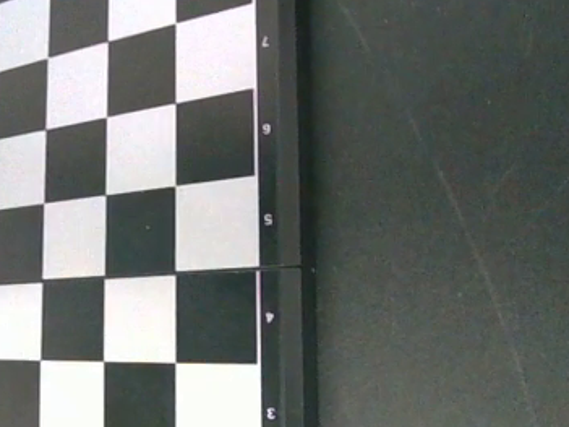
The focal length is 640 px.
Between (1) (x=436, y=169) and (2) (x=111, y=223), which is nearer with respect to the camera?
(1) (x=436, y=169)

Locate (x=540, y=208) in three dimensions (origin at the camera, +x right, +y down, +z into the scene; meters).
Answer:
(0.076, -0.001, 0.203)

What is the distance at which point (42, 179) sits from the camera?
0.256m

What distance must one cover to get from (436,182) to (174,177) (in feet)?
0.300

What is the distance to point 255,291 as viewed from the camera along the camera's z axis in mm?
215

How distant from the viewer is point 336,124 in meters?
0.231

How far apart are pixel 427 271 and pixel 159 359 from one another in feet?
0.318

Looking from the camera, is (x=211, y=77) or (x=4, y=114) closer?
(x=211, y=77)

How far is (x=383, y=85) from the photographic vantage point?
8.97 inches

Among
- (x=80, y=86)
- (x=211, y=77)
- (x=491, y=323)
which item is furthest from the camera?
(x=80, y=86)

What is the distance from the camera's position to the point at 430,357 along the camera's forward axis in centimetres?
20.6

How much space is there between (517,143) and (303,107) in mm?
70

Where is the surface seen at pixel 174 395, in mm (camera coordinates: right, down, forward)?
(-39, 64, 218)

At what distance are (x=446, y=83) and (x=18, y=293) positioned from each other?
18.1cm

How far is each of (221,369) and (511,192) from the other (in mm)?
109

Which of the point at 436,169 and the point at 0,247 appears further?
the point at 0,247

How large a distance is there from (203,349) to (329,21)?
0.412 ft

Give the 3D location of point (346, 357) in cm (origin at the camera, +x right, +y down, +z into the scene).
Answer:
(2.1, 4.9, 21.5)

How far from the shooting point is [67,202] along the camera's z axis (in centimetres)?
25.0

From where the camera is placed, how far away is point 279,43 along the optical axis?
0.751 feet

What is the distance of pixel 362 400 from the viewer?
211mm

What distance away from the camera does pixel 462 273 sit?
0.681ft

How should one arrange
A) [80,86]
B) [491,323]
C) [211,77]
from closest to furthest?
1. [491,323]
2. [211,77]
3. [80,86]
